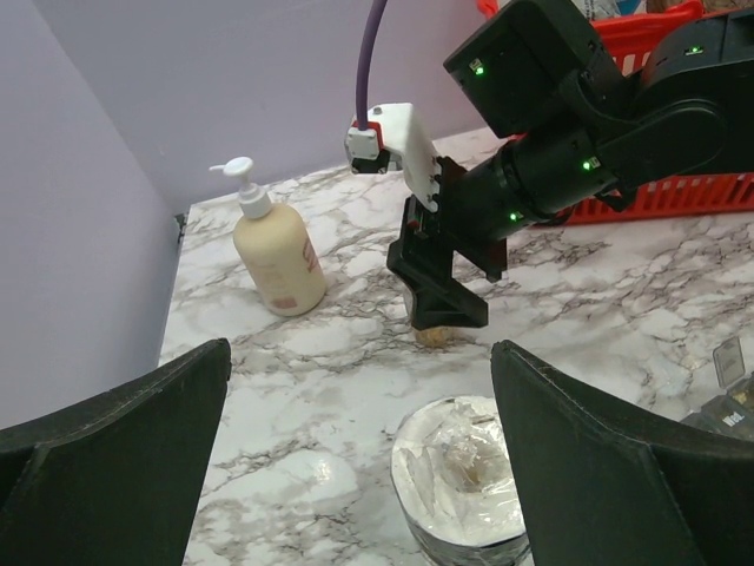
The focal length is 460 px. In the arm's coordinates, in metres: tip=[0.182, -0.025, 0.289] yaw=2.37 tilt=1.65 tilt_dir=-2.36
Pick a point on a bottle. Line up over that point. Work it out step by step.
Bottle: at (271, 236)
Where the gripper would land: (427, 524)
Error right in the picture: about -0.137 m
Error up in the picture: about 0.278 m
Picture right, in the arm's axes = (cos(yaw), sin(yaw)) = (cos(2.37), sin(2.37)) = (-0.717, 0.697)
Picture up, in the arm's axes = (-sin(yaw), cos(yaw)) = (-0.697, -0.717)
Move = error right * picture right + error up * picture up = -0.137 * (-0.717, 0.697) + 0.278 * (-0.697, -0.717) = (-0.096, -0.295) m
Goal = tip + move = (0.182, -0.025) + (-0.096, -0.295) = (0.086, -0.320) m
Distance to move = sqrt((-0.096)^2 + (-0.295)^2) = 0.310 m
Lined up to begin with (within 0.02 m)? 0.310 >= 0.02, so no
